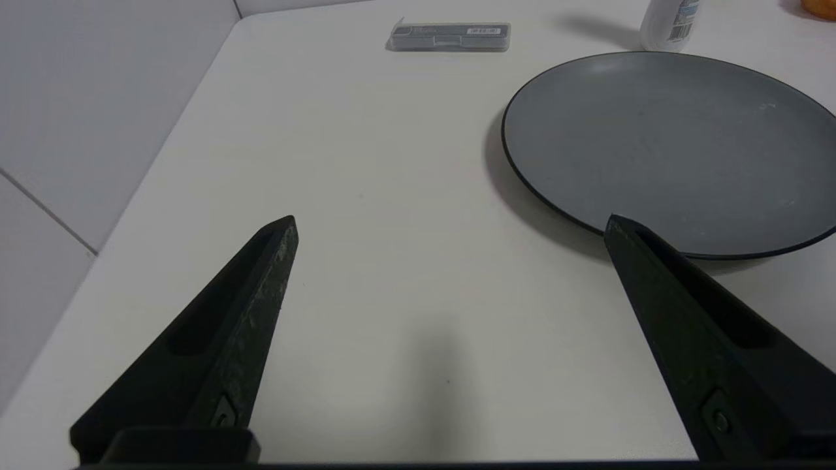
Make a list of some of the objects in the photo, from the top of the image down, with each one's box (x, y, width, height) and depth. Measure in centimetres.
1. clear plastic case: [388, 19, 122, 33]; 43.2 cm
2. gray round plate: [502, 52, 334, 207]; 29.5 cm

